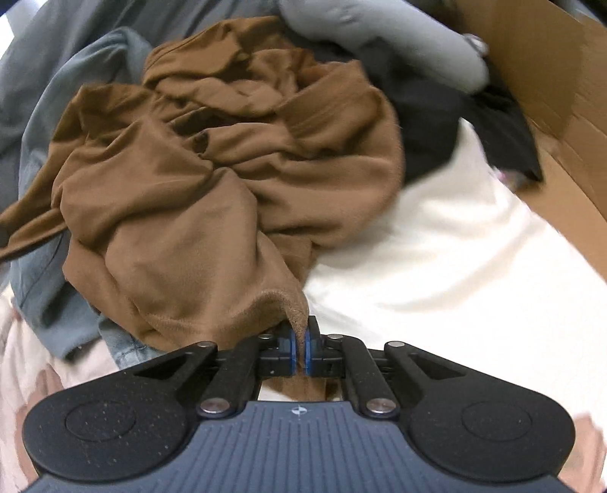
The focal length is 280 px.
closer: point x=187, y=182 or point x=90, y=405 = point x=90, y=405
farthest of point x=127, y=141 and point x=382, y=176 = point x=127, y=141
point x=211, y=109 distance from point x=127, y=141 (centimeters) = 9
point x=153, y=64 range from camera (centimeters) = 23
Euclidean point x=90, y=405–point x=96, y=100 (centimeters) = 33
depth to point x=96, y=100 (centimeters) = 21
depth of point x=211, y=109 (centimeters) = 23
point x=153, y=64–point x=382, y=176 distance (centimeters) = 28
